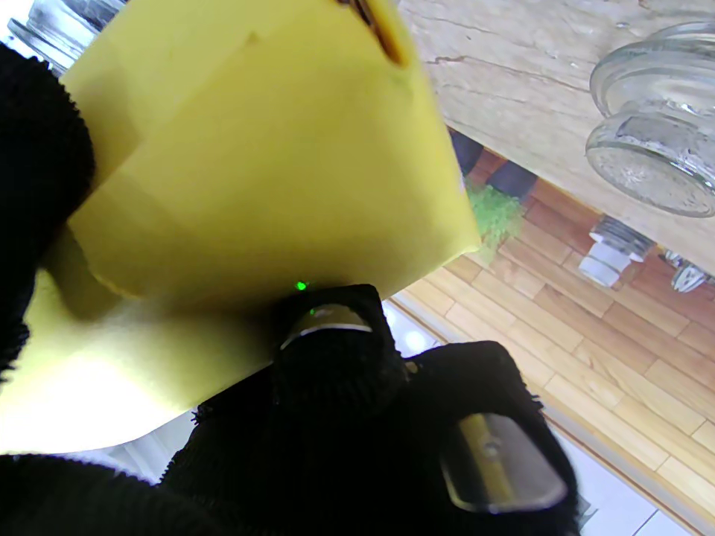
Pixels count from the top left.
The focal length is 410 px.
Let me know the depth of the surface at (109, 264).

7.4cm

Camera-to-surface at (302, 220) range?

8.4cm

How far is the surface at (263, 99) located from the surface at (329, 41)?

1.4cm

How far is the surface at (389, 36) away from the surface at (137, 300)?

6.9cm

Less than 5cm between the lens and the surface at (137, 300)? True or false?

false

